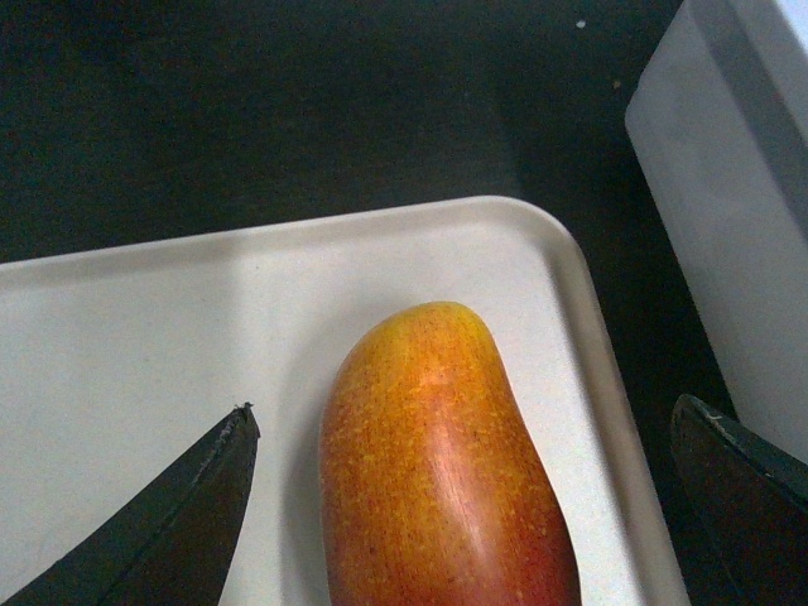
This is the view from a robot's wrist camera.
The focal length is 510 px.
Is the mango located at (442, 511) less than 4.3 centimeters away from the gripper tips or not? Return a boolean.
true
